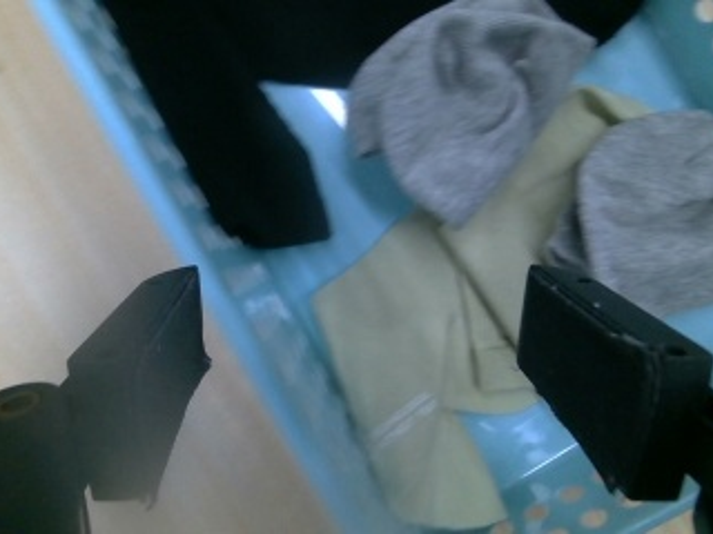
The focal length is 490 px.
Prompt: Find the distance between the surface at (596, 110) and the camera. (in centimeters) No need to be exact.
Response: 20

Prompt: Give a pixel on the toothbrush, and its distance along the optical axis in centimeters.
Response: no toothbrush in this image

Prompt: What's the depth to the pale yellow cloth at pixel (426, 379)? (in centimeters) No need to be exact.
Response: 20

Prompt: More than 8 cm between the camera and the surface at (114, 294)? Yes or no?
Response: yes

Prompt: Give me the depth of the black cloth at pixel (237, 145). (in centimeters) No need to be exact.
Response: 17

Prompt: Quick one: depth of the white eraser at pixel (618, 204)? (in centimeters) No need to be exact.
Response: no white eraser in this image

